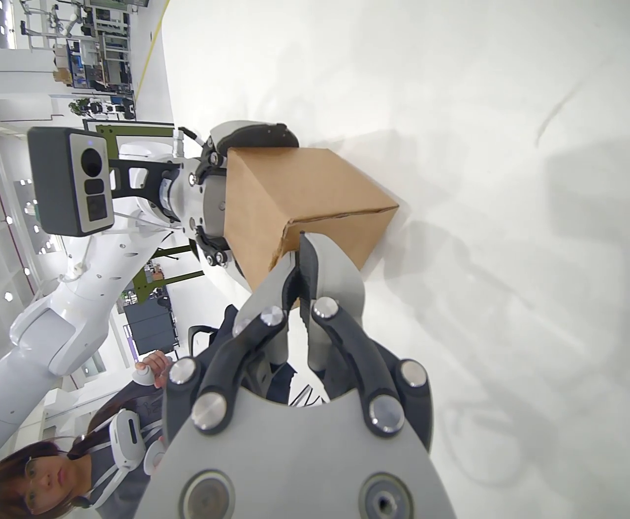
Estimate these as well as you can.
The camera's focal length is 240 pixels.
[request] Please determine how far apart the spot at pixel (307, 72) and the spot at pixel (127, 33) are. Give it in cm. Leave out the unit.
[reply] 569.3
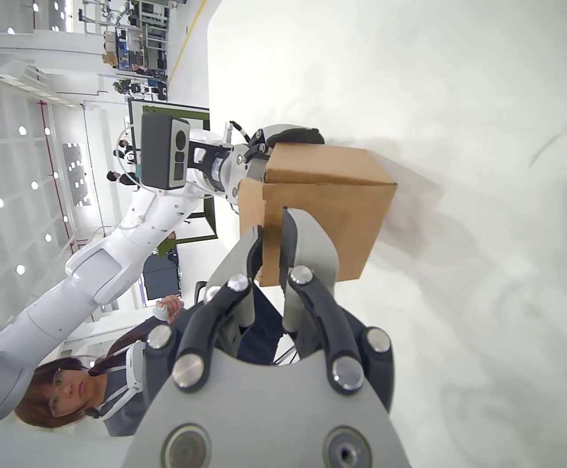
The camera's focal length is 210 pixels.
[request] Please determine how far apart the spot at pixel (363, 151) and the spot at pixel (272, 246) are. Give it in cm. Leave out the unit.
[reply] 12.0
